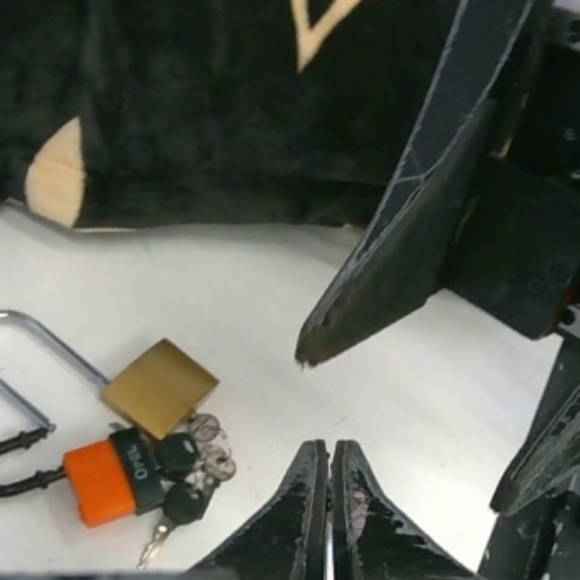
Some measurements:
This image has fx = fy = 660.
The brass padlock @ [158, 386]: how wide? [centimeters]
4.8 centimeters
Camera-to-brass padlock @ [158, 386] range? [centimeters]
38.4 centimeters
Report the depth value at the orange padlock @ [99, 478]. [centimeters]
33.8 centimeters
